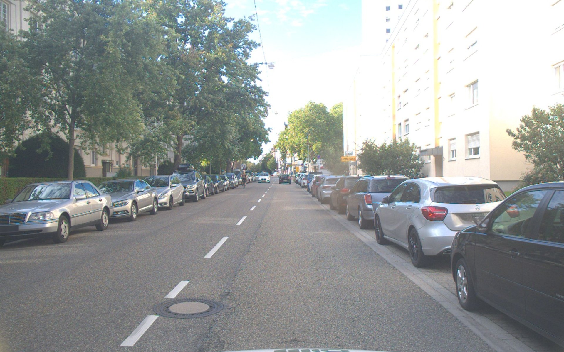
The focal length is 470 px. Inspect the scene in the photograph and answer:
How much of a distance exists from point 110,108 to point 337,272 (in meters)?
17.6

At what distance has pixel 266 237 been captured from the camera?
38.5 ft

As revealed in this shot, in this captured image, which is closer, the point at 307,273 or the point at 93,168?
the point at 307,273

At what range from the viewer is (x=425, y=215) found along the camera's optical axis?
780 centimetres

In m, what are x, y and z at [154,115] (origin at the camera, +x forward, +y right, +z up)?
(41.56, -11.63, 4.82)

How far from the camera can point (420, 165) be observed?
36389 mm

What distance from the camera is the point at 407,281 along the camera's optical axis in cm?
685

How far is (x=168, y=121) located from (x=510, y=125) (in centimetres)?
2818

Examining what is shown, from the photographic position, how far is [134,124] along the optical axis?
2359 centimetres

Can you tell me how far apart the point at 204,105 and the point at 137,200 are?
27.5 metres

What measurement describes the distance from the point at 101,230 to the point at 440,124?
2750 cm

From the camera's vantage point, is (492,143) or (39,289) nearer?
(39,289)

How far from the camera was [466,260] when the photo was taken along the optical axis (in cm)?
557

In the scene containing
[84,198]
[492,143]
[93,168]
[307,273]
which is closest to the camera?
[307,273]

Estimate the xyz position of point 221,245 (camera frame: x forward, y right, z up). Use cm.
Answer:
(1009, -138, -147)

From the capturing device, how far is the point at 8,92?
20.1 metres

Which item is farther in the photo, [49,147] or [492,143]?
[49,147]

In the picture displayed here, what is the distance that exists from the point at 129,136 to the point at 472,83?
61.8 feet

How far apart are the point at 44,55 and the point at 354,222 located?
53.9ft

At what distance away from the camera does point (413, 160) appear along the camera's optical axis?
120 feet

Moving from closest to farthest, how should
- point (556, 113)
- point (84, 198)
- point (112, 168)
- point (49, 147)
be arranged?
point (84, 198) → point (556, 113) → point (49, 147) → point (112, 168)

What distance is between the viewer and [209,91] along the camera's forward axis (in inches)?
1989

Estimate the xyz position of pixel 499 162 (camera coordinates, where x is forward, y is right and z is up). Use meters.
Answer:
(24.04, 10.77, 0.52)
